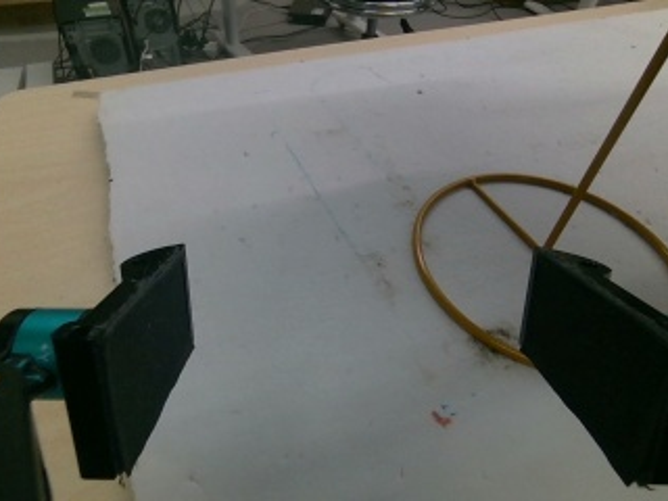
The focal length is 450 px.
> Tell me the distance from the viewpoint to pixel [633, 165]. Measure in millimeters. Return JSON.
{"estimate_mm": 361}
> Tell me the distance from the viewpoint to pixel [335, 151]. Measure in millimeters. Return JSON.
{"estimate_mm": 352}
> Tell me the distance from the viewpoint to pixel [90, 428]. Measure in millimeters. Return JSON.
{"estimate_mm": 66}
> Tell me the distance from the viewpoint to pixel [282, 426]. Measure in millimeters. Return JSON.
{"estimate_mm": 197}
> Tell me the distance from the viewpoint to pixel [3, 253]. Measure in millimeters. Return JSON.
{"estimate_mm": 276}
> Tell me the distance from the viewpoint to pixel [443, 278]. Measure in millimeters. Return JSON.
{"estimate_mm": 265}
